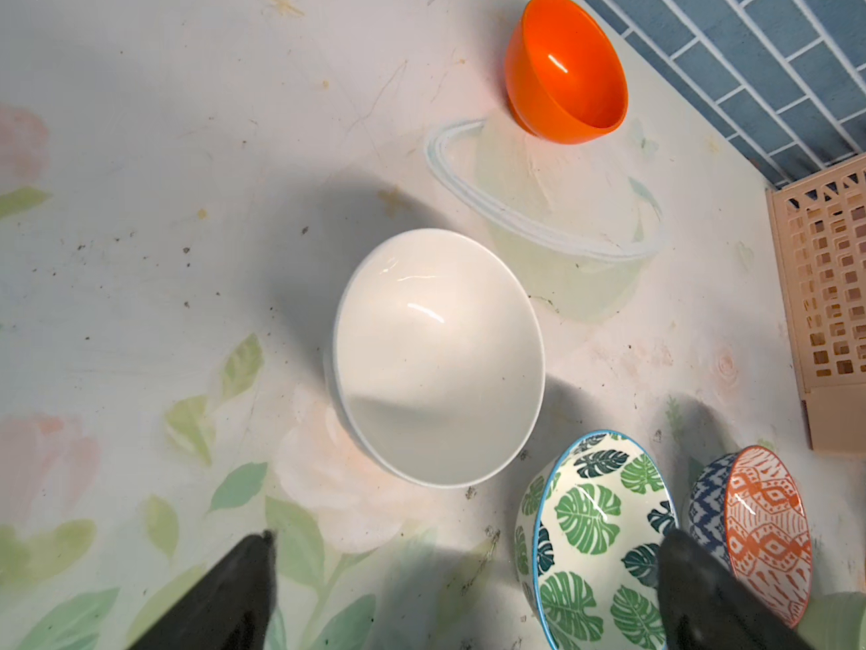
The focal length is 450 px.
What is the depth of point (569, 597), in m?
0.28
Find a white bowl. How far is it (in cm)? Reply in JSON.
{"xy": [435, 332], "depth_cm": 27.5}
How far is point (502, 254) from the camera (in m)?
0.34
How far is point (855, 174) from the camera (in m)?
0.57
